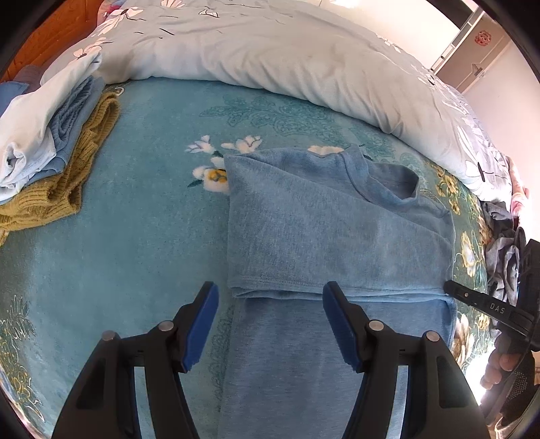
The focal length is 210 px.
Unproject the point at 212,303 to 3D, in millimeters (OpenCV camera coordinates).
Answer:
(-29, 38, 100)

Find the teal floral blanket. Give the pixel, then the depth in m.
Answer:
(152, 203), 0.189 m

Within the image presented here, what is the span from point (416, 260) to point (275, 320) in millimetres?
168

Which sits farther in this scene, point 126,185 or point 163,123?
point 163,123

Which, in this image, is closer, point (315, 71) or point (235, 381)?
point (235, 381)

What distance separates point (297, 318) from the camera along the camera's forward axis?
0.587ft

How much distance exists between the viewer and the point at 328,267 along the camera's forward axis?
16.3 cm

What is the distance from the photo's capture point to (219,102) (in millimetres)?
252

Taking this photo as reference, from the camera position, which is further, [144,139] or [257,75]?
[257,75]

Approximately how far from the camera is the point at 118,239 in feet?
0.555

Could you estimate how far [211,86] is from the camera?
10.33 inches

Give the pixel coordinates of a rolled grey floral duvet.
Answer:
(270, 51)

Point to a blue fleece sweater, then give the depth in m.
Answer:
(338, 230), 0.178 m

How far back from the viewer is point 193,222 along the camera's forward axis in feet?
0.626

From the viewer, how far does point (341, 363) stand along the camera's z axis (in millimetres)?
170

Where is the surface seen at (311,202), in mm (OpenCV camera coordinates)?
(39, -26, 186)

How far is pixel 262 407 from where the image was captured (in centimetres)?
14.3

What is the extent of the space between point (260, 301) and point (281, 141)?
0.190m

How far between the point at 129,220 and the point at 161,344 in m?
0.164

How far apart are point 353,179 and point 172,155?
0.723 ft
